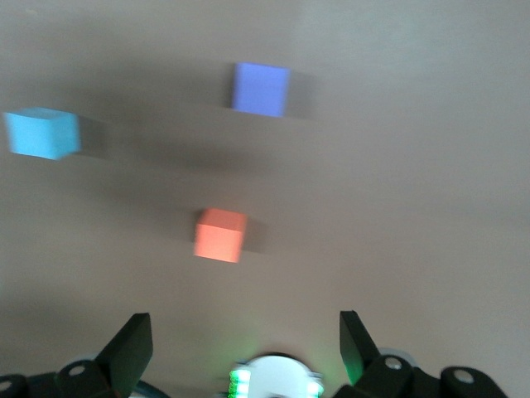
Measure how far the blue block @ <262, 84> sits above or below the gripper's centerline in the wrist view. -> Up 0.177 m
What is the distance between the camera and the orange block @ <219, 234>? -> 0.509 m
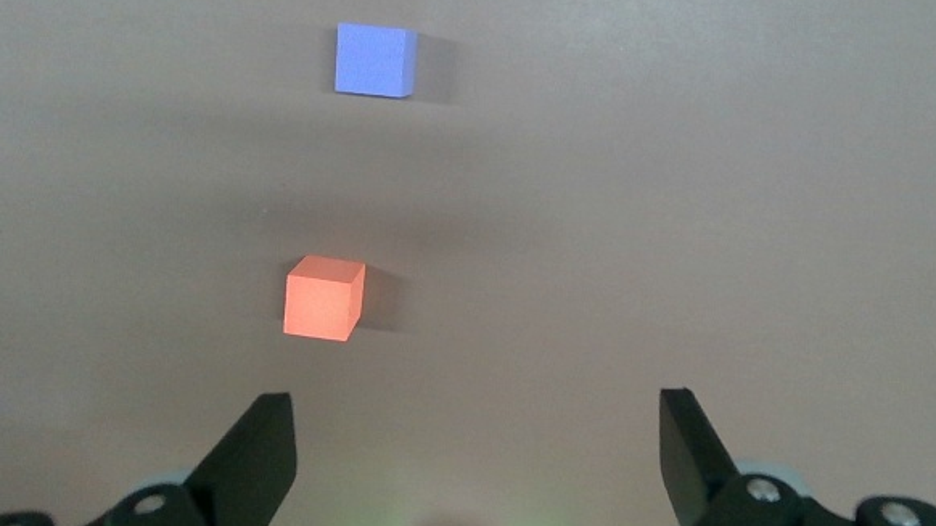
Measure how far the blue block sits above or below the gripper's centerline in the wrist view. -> Up 0.119 m
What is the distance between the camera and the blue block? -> 0.552 m
